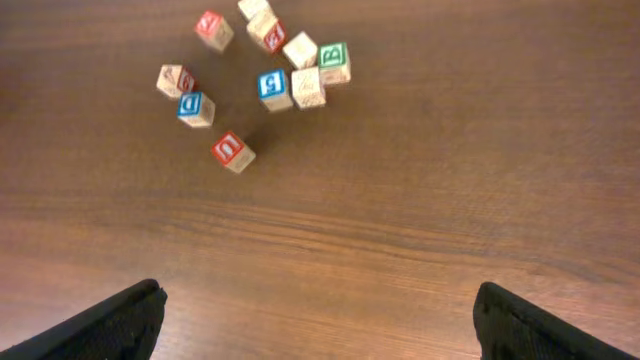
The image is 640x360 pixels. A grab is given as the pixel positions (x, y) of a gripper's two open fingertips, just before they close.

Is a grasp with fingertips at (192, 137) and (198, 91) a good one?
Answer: Yes

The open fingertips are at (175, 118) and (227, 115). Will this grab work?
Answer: Yes

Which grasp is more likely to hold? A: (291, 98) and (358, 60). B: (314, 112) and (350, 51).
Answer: B

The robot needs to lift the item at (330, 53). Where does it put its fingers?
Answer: [[285, 60], [350, 85]]

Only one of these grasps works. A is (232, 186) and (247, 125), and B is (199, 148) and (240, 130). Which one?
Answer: A

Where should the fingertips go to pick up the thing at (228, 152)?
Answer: [[221, 171], [253, 138]]

